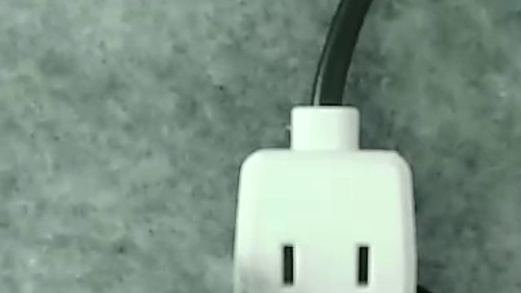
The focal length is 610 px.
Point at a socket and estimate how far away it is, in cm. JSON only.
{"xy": [324, 227], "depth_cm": 9.6}
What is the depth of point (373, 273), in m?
0.095
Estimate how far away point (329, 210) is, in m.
0.096
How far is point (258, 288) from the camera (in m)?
0.097
